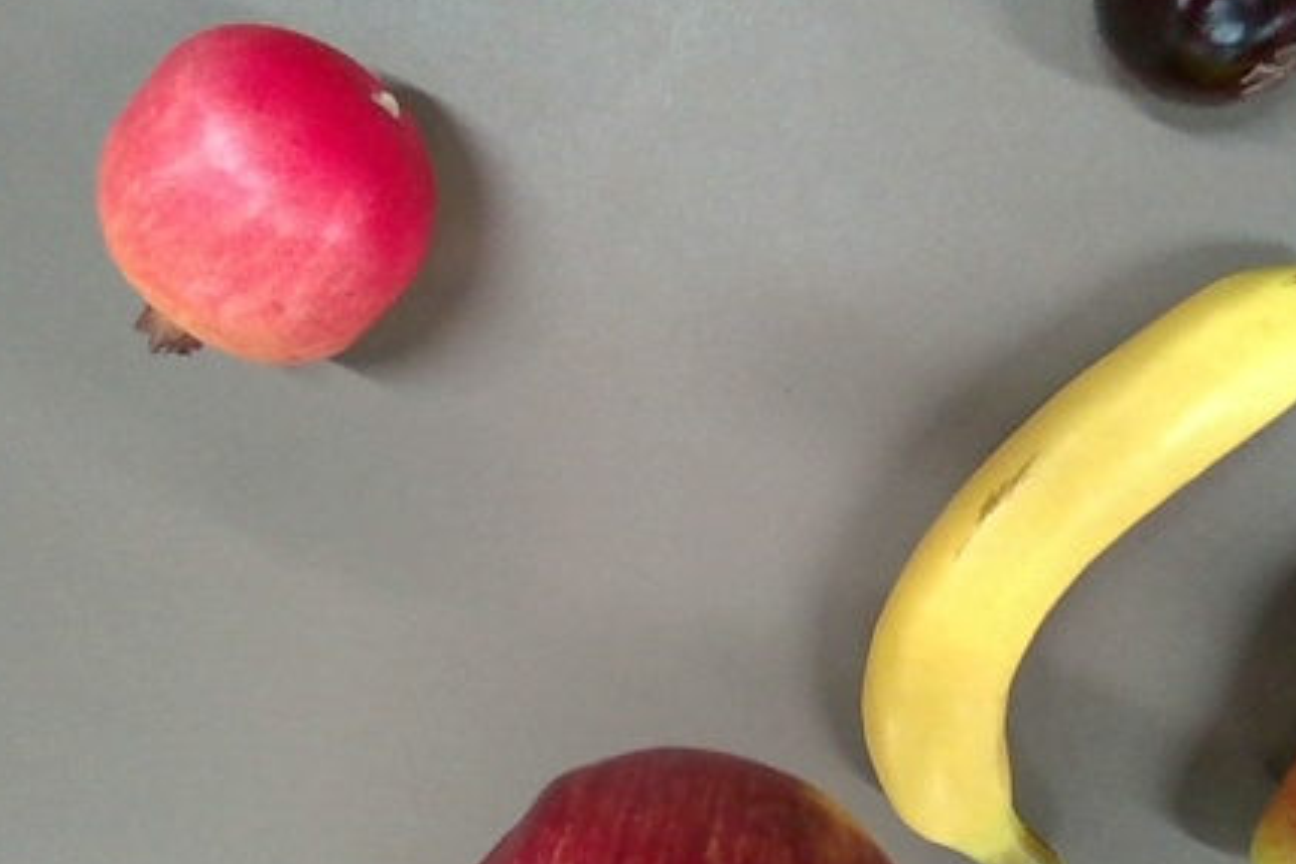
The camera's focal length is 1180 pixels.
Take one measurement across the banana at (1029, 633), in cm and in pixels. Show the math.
True size: about 16.7 cm
Edges: (922, 833), (1222, 278)
Size in pixels = sqrt((1222 - 922)^2 + (833 - 278)^2) = 631 px
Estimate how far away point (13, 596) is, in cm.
37.0
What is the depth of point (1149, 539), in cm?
32.7
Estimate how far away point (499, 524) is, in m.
0.35
